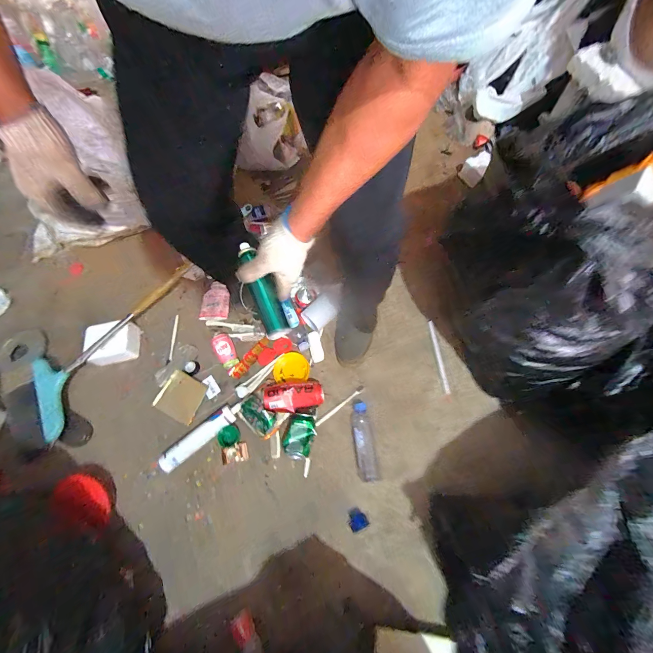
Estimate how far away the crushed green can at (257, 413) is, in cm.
82.2
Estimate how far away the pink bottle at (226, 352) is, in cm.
92.7
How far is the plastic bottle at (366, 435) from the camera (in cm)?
79.7
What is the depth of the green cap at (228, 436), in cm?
83.2
